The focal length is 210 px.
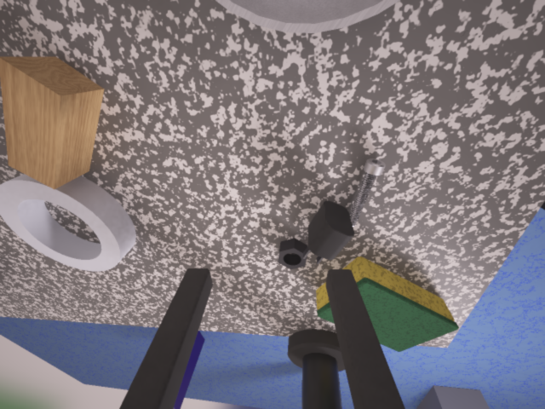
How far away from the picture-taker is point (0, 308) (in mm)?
394

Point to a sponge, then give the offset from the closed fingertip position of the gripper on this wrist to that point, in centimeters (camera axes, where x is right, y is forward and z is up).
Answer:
(394,307), offset (11.2, 6.2, -4.9)

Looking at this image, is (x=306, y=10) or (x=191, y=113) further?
(x=191, y=113)

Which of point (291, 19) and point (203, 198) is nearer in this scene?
point (291, 19)

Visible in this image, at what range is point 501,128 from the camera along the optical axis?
0.130 metres

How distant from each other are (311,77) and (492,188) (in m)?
0.149

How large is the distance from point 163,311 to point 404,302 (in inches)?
12.35

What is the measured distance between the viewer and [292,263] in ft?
0.674

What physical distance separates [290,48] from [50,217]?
0.287 m

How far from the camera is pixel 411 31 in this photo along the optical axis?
111mm

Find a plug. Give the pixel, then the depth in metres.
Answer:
(329,231), 0.147 metres

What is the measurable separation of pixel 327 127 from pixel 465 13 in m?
0.081

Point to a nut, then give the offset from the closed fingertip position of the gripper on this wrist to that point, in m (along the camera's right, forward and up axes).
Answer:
[292, 258], offset (0.022, 0.080, -0.010)

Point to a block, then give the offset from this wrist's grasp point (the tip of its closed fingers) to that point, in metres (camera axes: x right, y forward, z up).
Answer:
(48, 118), offset (-0.132, -0.001, 0.095)

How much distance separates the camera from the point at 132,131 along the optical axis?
0.532ft

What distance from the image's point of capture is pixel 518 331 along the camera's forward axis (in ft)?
5.050

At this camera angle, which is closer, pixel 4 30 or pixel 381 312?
pixel 4 30

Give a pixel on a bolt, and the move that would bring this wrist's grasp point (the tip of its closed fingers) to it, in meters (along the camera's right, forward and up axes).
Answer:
[366, 187], offset (0.069, 0.023, 0.056)

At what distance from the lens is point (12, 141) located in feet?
0.468

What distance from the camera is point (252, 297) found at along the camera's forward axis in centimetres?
26.8

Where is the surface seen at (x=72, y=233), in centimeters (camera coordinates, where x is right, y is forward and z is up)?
(-22.4, 24.1, -3.2)

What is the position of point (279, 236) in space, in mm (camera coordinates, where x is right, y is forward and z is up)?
(7, 203, -30)
